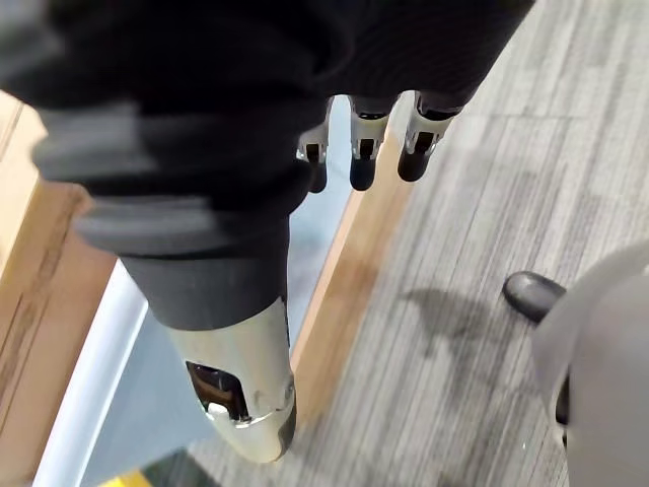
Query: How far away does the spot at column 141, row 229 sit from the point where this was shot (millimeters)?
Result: Estimated at 56 millimeters.
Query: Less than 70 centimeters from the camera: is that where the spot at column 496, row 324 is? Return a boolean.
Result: True
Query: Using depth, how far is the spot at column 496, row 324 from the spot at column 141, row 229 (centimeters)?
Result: Around 61 centimeters.
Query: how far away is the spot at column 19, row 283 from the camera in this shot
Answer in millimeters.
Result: Around 186 millimeters.
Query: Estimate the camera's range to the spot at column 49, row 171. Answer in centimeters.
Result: The depth is 5 centimeters.
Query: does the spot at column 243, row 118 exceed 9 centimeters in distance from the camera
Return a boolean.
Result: False
